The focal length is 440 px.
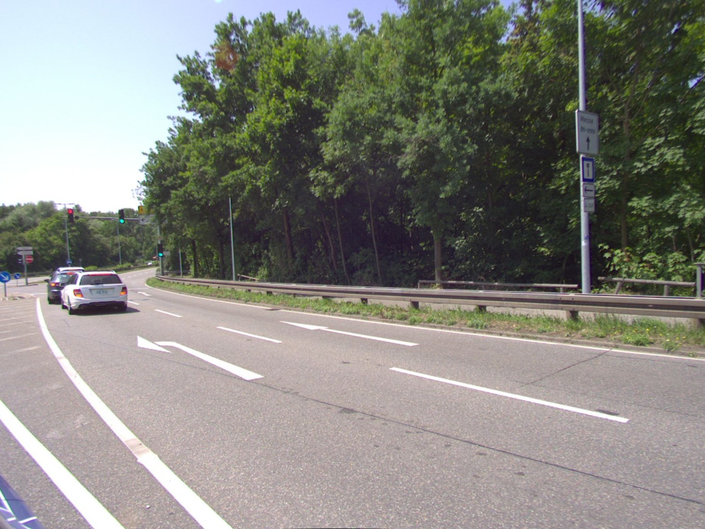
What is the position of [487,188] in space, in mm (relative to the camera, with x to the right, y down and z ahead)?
(4750, -2613, 15672)

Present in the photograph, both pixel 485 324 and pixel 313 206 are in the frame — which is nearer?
pixel 485 324

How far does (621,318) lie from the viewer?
8.06 m

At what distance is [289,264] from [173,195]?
10.6 metres

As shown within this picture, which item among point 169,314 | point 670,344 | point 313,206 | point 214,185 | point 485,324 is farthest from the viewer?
point 214,185

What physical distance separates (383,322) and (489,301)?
2.84 metres

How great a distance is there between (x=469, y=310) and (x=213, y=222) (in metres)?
24.9

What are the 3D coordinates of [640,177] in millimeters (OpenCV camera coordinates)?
(8699, -2543, 13520)

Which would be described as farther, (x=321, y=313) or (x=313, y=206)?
(x=313, y=206)

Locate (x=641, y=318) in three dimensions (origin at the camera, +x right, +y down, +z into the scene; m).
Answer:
(5.05, 0.92, 7.85)

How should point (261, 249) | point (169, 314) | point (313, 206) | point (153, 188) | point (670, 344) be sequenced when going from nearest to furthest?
1. point (670, 344)
2. point (169, 314)
3. point (313, 206)
4. point (261, 249)
5. point (153, 188)

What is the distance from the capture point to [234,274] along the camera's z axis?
30045 millimetres

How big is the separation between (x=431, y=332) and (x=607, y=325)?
331 cm

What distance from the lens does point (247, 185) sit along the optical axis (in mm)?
18997

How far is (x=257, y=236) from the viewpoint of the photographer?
28.7 metres

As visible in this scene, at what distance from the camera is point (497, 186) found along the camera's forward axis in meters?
15.9

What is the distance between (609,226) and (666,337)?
5673mm

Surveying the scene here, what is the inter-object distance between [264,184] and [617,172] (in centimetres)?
1177

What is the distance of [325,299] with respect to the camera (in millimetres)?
14548

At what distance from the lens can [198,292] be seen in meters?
23.0

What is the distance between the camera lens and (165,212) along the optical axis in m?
29.0

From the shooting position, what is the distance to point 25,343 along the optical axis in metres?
8.94

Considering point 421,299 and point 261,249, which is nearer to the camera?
point 421,299
